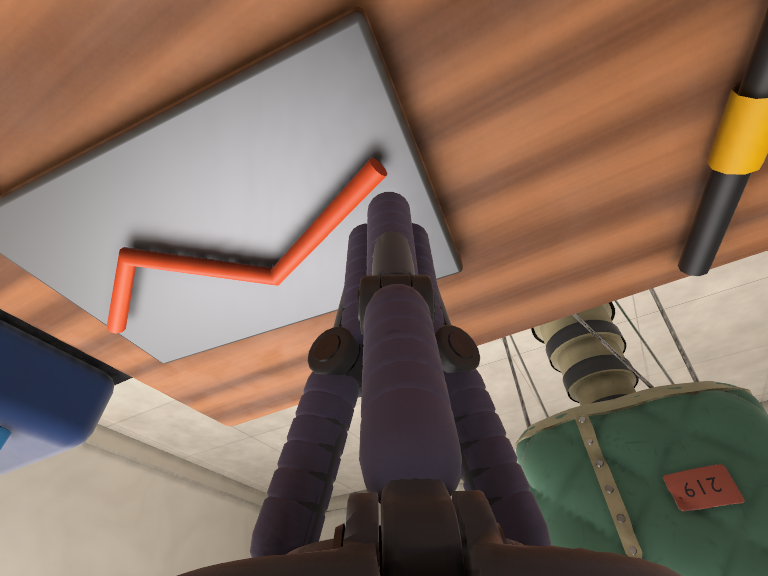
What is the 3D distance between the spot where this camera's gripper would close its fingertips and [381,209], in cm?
1.5

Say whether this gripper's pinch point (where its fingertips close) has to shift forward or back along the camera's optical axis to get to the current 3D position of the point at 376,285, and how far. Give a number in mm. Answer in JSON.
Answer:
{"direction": "back", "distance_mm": 44}

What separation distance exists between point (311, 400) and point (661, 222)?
0.26 meters

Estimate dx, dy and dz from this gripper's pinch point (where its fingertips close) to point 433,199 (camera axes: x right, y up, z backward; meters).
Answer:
(0.026, 0.036, -0.095)

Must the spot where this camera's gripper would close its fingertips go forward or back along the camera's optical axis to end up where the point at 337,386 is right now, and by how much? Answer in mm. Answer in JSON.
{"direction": "back", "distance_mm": 33}

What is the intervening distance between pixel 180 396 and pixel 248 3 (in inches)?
13.91

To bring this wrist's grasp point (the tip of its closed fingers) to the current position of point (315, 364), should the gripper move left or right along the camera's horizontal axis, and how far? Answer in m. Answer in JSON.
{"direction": "left", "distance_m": 0.019}

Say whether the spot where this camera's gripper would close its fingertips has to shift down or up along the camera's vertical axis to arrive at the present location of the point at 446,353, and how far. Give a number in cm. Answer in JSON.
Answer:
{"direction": "down", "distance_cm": 3.0}

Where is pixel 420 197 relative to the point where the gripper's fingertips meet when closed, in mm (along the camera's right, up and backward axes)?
(19, 37, -93)

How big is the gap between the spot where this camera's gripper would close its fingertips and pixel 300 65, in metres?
0.10

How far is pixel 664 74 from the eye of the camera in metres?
0.19

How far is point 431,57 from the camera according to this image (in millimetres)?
186

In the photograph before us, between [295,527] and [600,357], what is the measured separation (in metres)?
0.78

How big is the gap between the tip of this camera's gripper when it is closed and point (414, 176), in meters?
0.10

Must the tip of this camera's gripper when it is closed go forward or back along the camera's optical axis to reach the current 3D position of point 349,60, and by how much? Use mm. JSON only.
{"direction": "forward", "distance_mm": 43}

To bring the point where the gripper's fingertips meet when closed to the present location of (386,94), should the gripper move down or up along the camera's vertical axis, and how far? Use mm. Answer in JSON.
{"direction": "up", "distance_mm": 75}

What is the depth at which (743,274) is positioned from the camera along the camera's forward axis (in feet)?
4.63

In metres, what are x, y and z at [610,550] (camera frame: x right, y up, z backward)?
(0.271, -0.314, -0.478)

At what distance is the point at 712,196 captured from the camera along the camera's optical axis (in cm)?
22.8

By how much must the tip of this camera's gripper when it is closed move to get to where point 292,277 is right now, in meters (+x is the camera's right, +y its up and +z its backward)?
(-0.062, -0.007, -0.134)
